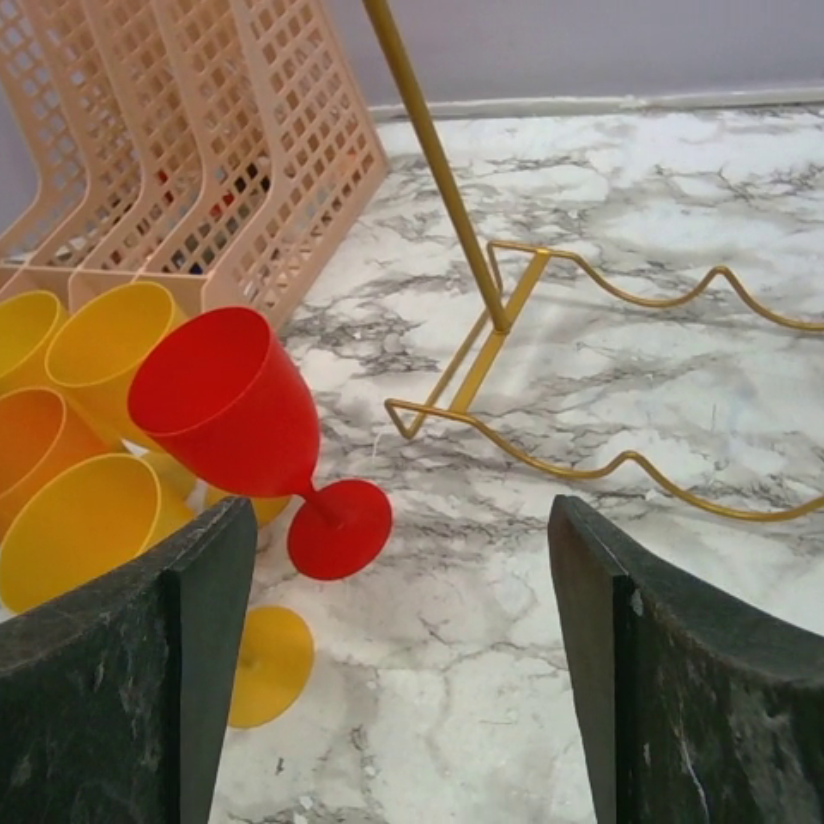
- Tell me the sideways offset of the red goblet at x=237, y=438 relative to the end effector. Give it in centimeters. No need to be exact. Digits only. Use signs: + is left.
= 9
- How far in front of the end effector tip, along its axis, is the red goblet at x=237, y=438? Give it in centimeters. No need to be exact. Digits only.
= 14
